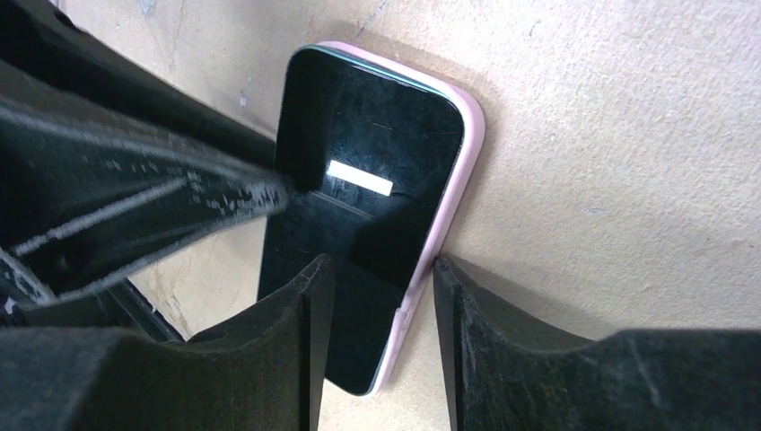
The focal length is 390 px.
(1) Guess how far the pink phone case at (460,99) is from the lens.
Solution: ~11.9 centimetres.
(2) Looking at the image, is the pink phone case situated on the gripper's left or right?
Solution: Right.
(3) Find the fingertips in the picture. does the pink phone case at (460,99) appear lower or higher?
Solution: Higher.
